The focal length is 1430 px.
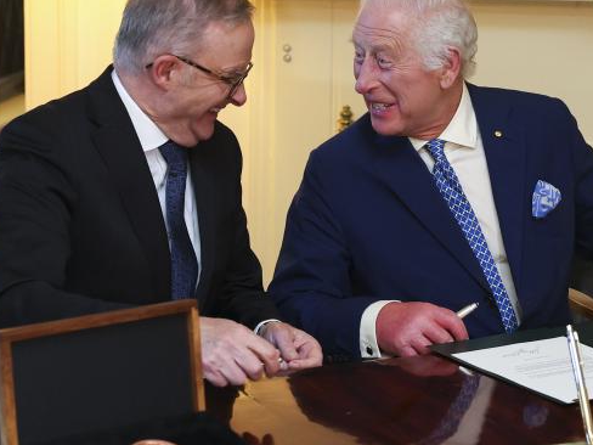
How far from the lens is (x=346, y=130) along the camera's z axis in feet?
10.1

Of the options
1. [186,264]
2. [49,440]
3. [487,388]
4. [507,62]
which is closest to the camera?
[49,440]

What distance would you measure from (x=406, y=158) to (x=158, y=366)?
1.29 metres

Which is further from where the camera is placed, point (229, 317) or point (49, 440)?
point (229, 317)

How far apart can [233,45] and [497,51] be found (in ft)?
7.35

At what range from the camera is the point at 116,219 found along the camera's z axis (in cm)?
250

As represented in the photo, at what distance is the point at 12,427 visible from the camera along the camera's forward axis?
64.8 inches

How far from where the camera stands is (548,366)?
2316 millimetres

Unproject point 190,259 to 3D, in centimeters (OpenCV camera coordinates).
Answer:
(-20, 7, 265)

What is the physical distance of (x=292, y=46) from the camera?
472cm

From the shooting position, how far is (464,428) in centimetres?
202

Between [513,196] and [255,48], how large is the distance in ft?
6.27

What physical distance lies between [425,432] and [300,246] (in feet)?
3.36

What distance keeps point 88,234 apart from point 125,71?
0.31 metres

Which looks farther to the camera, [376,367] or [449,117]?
[449,117]

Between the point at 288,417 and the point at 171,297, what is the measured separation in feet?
2.05

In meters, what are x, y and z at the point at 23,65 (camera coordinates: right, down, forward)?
(-0.94, -0.54, 4.97)

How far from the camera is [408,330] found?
2.55m

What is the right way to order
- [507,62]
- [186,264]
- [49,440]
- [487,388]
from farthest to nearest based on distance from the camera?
1. [507,62]
2. [186,264]
3. [487,388]
4. [49,440]

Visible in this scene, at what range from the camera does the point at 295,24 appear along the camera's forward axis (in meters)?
4.71

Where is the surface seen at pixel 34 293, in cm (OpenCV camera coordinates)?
(-41, 11, 223)

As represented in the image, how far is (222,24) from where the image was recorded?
252cm
